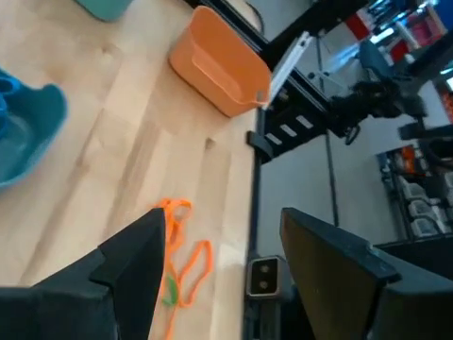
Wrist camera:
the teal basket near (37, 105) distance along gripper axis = 6.4 in
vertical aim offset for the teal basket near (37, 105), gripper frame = 0.9 in up
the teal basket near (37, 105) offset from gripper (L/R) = 5.6 in to the left
